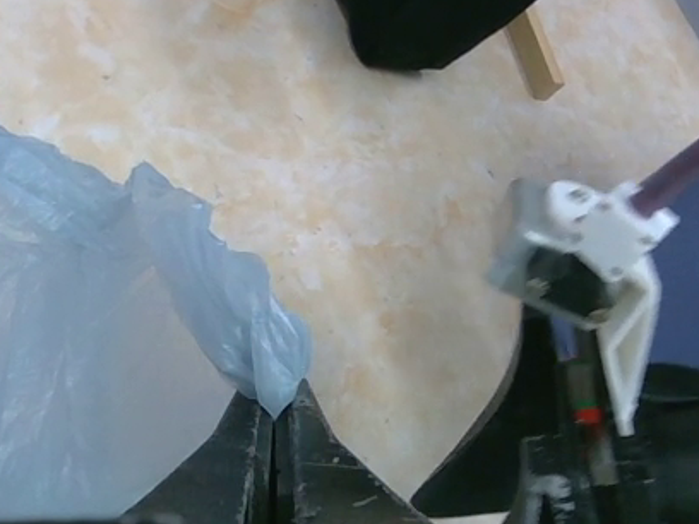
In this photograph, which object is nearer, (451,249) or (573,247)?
(573,247)

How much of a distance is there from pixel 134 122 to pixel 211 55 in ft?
0.27

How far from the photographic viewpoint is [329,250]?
1.533ft

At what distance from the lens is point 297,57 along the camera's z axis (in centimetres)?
52.9

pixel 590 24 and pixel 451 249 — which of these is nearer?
pixel 451 249

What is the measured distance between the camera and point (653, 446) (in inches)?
9.51

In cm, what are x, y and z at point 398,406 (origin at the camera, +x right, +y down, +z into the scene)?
(2.8, 8.6, 44.1)

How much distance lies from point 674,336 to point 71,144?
1.200ft

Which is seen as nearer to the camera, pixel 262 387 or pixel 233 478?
pixel 233 478

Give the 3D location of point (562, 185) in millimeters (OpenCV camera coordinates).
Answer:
(66, -23, 239)

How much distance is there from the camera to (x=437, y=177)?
54.3cm

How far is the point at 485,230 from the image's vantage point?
1.779 feet

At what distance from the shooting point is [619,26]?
760mm

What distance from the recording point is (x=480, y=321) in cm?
50.2

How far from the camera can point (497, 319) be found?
510 millimetres

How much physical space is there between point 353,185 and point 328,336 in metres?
0.12

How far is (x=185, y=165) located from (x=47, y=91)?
0.297 feet

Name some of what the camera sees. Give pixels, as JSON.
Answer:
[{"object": "bag", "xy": [36, 348]}]
